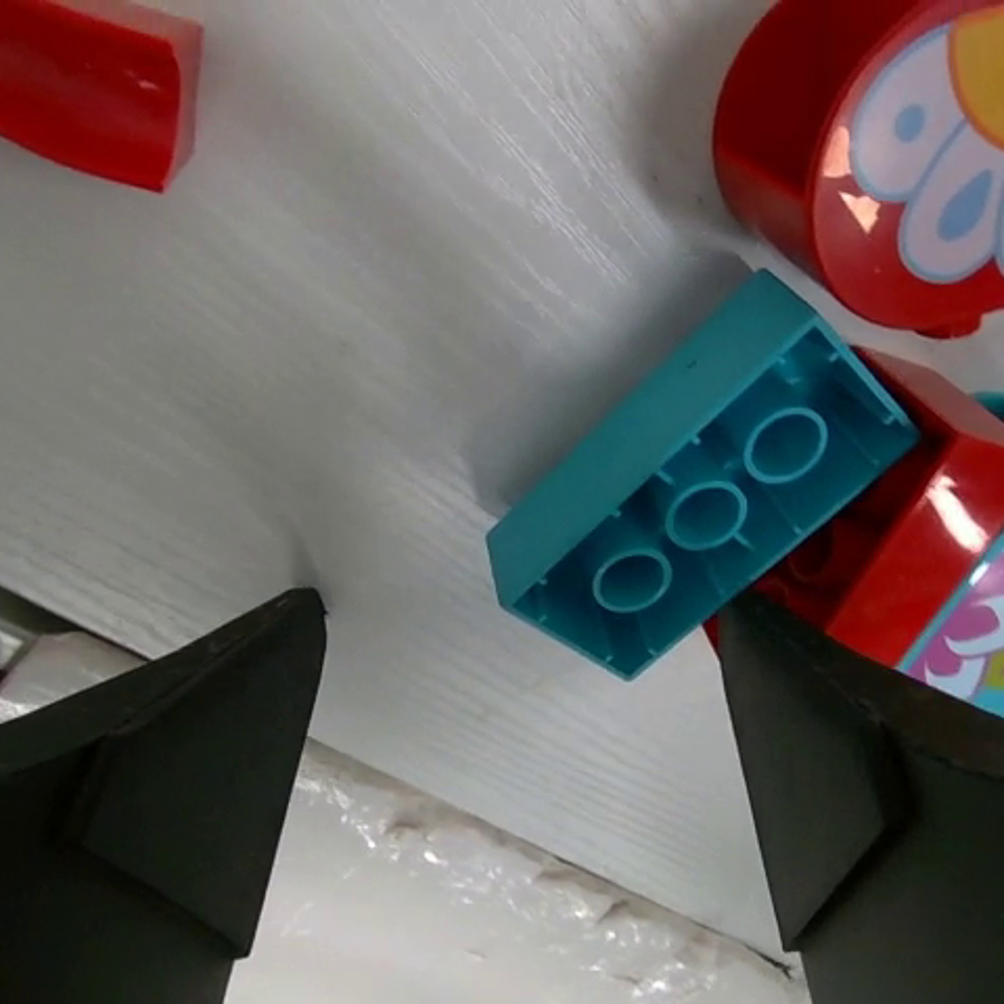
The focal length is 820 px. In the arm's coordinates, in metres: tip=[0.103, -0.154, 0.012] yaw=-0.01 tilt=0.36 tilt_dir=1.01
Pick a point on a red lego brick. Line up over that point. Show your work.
Red lego brick: at (86, 82)
Where the gripper would land: (507, 578)
Gap right in the image: about -0.045 m
Gap up in the image: about 0.087 m
Image right, in the arm's axes = (cos(yaw), sin(yaw)) = (cos(-0.01), sin(-0.01)) = (1.000, -0.010)
Image up, in the arm's axes = (-sin(yaw), cos(yaw)) = (0.010, 1.000)
Move = gap right * image right + gap up * image up = -0.045 * (1.000, -0.010) + 0.087 * (0.010, 1.000) = (-0.044, 0.087) m
Goal = tip + move = (0.103, -0.154) + (-0.044, 0.087) = (0.059, -0.067) m
Length of the move = sqrt((-0.044)^2 + 0.087^2) = 0.097 m
Lined up before moving (within 0.02 m)? 0.097 >= 0.02, so no
